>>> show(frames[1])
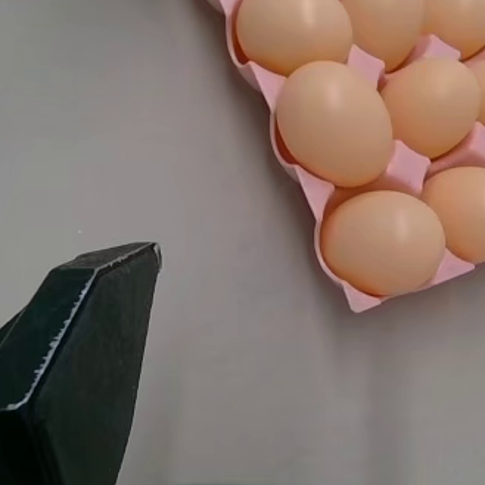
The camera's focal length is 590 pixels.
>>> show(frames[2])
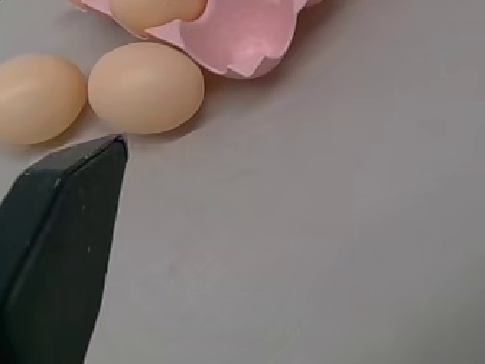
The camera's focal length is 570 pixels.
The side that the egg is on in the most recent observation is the left.
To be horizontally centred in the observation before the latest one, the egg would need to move left.
